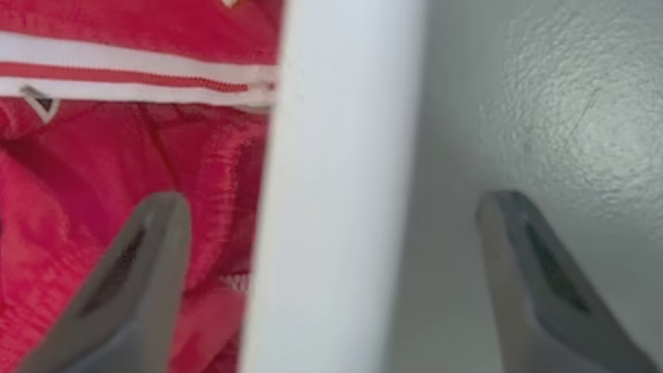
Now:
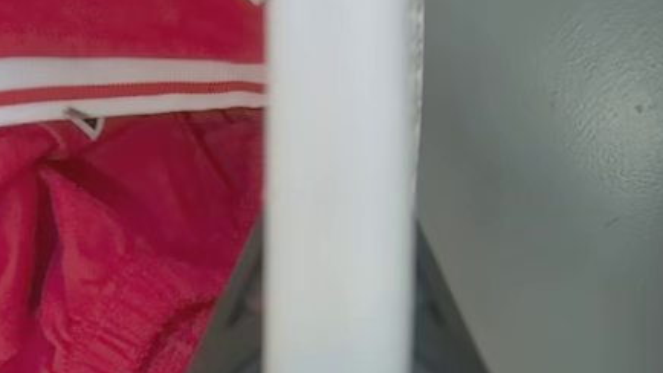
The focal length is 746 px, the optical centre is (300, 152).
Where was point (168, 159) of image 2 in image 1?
moved
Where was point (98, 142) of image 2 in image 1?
moved
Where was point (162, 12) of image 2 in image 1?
moved
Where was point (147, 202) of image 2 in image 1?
moved
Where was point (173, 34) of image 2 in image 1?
moved
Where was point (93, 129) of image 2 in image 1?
moved
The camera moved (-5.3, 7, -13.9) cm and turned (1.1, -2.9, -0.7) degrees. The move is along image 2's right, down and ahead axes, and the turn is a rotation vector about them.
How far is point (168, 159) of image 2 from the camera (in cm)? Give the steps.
Same point in image 1: it moved, so can't triangulate
Depth: about 18.1 cm
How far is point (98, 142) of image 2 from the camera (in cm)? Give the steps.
Same point in image 1: it moved, so can't triangulate
Depth: about 17.5 cm
